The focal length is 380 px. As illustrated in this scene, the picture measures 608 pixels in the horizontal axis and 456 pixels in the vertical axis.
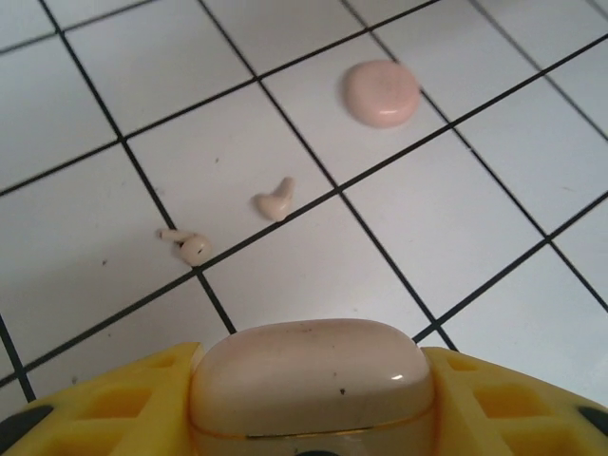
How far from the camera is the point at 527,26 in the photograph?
0.309 meters

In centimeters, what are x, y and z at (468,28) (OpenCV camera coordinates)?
(13.5, -16.4, 30.1)

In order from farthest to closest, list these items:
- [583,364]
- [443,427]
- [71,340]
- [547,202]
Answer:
1. [547,202]
2. [583,364]
3. [71,340]
4. [443,427]

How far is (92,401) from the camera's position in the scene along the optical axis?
0.214 ft

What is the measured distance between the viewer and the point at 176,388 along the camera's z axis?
71mm

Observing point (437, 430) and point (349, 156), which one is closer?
point (437, 430)

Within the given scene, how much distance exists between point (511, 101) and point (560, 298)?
14.8cm

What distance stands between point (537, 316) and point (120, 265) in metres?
0.248

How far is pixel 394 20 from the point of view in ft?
0.969

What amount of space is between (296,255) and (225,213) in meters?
0.050

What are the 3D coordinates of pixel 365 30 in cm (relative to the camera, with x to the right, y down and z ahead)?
(4.9, -15.4, 28.9)

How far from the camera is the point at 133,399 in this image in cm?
7.0

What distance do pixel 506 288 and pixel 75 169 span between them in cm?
27.4

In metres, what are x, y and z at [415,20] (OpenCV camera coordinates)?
(0.091, -0.168, 0.298)

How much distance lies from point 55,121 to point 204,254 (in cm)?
13.4

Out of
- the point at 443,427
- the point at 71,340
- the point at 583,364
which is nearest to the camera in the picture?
the point at 443,427

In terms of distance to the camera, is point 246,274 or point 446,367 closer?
point 446,367

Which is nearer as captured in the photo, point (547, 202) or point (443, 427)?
point (443, 427)

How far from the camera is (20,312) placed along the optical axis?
198mm

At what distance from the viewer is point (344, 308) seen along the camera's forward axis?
8.51 inches

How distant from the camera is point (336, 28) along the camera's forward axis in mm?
287

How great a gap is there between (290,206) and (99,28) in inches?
7.50

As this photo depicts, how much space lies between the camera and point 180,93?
25.3 cm
